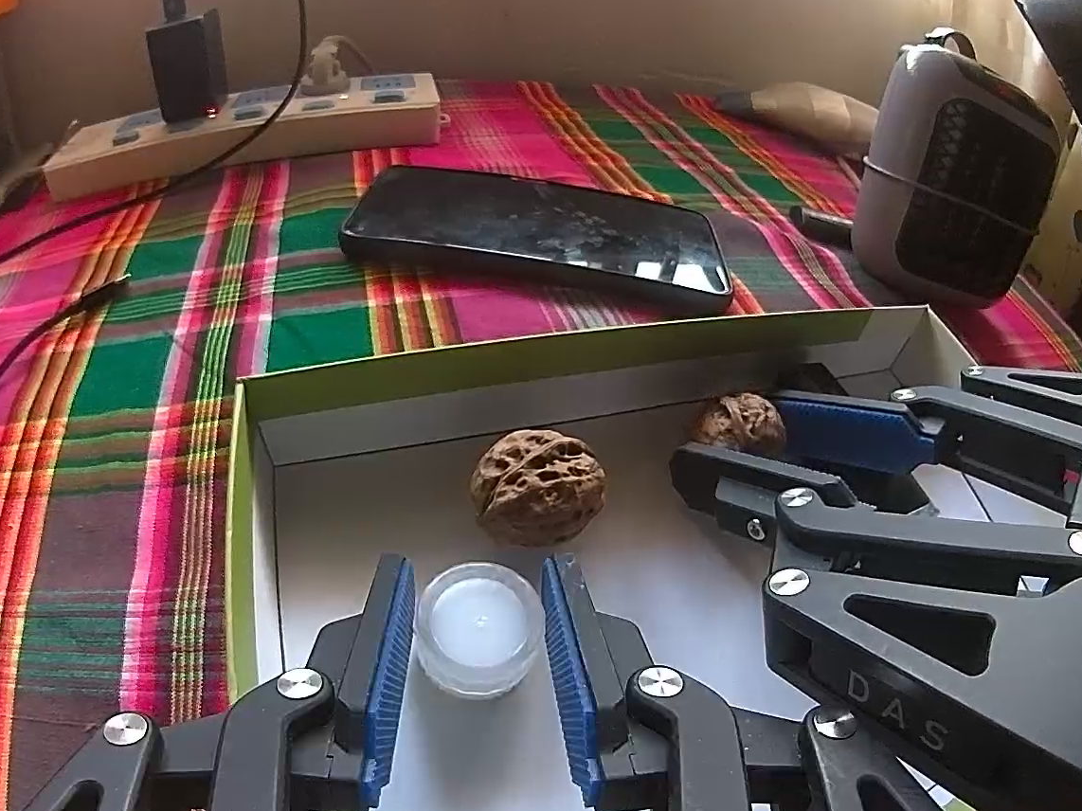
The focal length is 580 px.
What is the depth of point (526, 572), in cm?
14.1
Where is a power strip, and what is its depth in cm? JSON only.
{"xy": [382, 109], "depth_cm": 29.2}
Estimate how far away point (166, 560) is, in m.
0.139
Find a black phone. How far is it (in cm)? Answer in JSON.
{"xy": [419, 216], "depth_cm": 23.2}
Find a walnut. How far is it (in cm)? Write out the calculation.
Pixel: (534, 490)
Endpoints: (469, 487), (604, 487)
Apparent span = 604 - 469 = 135 px
True span ~ 3.1 cm
Depth = focal length * true span / apparent span = 580 * 3.1 / 135 = 13.3 cm
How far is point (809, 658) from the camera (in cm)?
7.9
